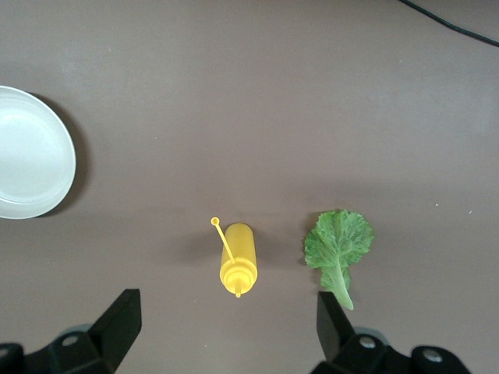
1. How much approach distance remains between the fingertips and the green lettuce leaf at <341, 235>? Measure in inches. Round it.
13
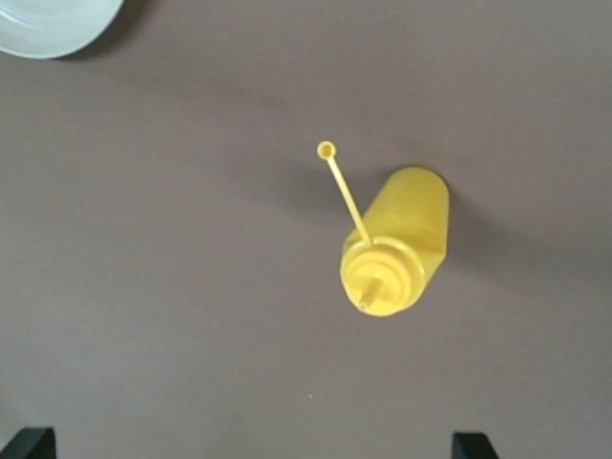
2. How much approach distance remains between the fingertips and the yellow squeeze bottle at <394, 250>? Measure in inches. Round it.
9
